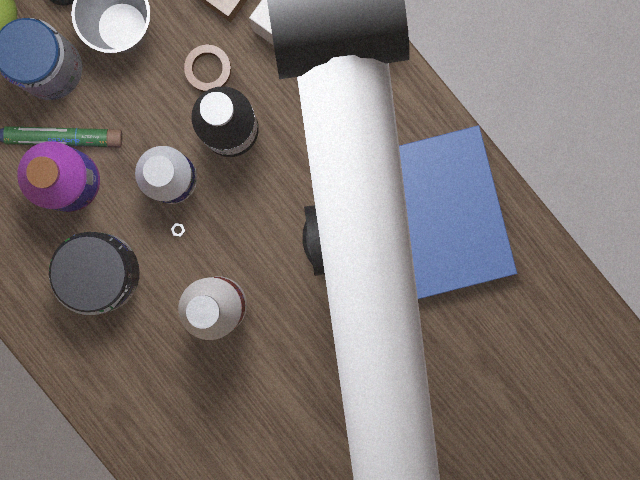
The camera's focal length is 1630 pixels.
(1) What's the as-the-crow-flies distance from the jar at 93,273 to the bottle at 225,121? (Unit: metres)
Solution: 0.24
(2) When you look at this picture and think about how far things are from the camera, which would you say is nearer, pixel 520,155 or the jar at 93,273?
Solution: jar at 93,273
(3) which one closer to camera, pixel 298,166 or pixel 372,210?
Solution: pixel 372,210
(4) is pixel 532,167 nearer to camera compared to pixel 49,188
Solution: no
